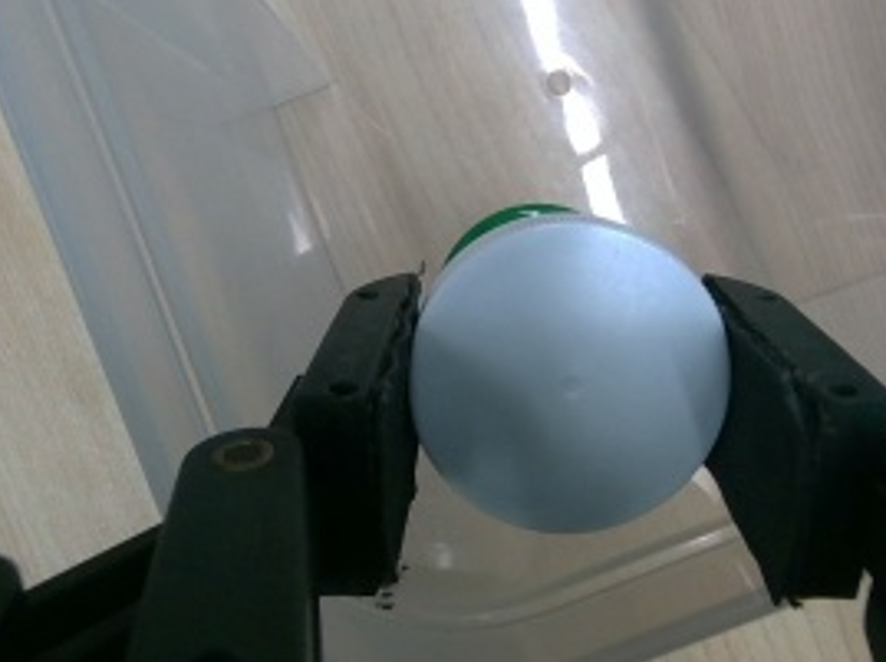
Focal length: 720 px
how wide the small can is (cm)? Answer: roughly 4.0 cm
Where along the depth axis is the small can, counting from the camera (cm)? Answer: I'd estimate 8.7 cm.
